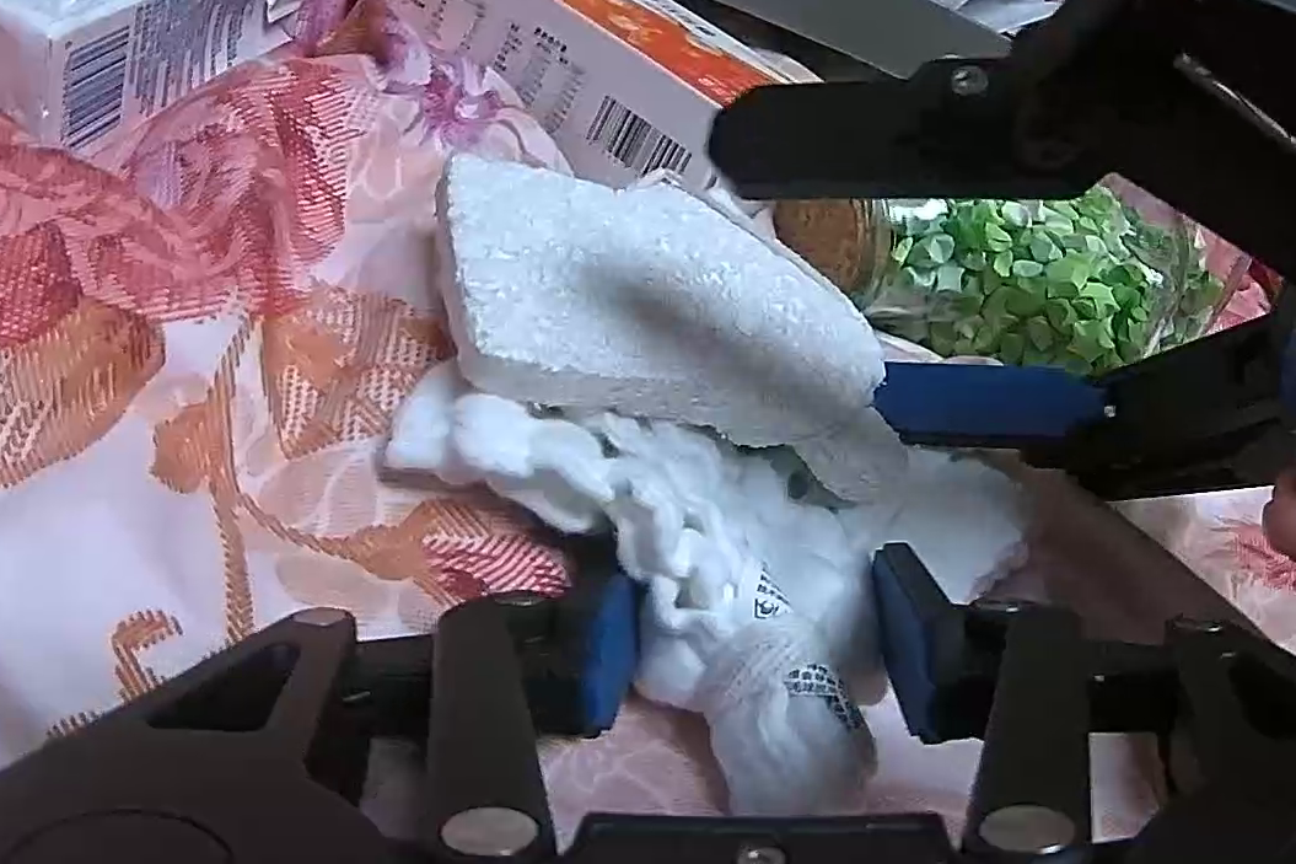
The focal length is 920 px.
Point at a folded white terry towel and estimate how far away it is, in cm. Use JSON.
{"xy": [629, 299], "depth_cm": 15.6}
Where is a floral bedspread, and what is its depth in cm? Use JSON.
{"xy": [15, 360], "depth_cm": 10.5}
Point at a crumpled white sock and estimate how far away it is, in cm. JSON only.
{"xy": [740, 594], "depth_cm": 13.2}
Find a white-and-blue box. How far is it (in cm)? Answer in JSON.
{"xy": [113, 16], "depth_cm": 15.5}
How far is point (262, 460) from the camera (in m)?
0.129
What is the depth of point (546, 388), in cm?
14.2
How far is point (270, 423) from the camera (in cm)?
13.2
